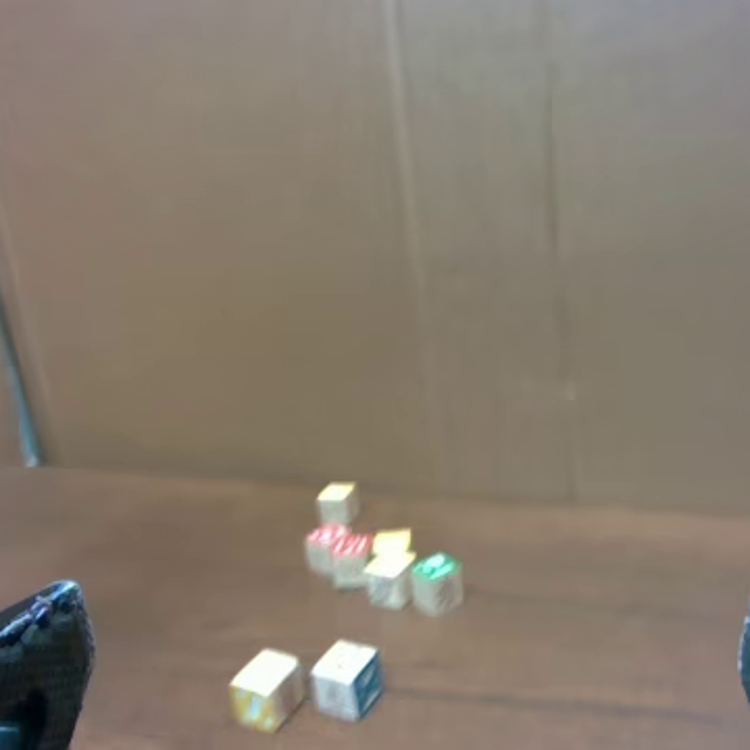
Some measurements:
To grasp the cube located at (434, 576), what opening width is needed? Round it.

4 centimeters.

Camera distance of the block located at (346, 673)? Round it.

41 centimeters.

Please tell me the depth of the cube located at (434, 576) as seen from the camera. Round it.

50 centimeters.

